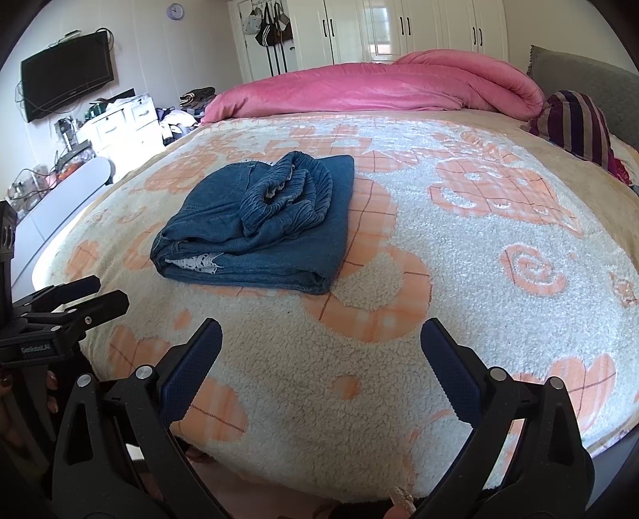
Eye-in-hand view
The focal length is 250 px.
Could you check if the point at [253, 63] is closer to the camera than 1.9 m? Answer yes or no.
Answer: No
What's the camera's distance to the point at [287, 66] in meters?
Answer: 2.603 m
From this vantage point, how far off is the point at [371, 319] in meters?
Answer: 0.163 m
